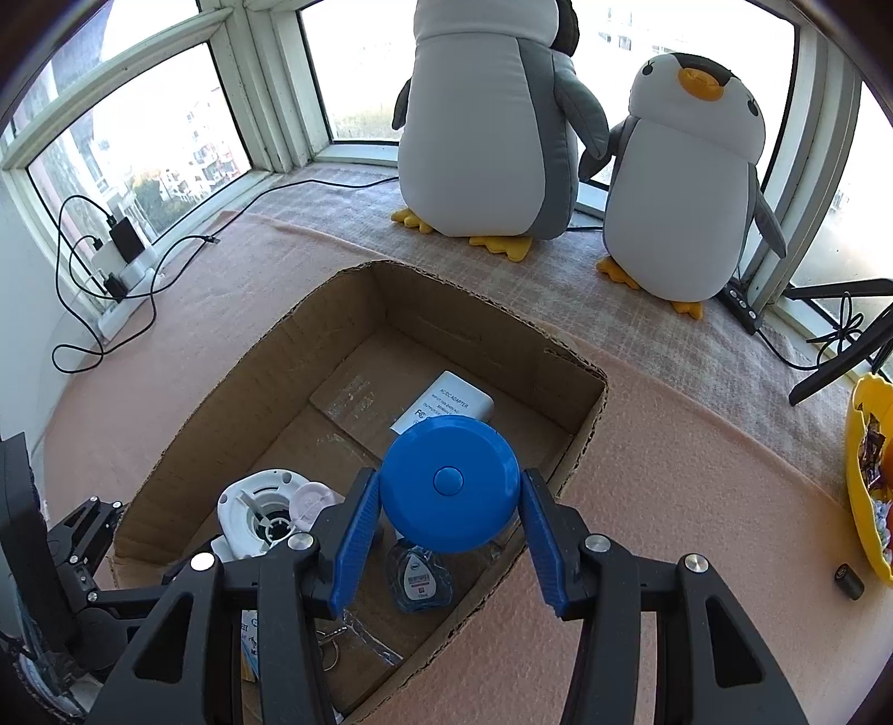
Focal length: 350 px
Question: Give the position of the round blue disc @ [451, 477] in the camera frame (x forward, y right, z down), in meters.
Answer: (0.111, 0.001, 0.029)

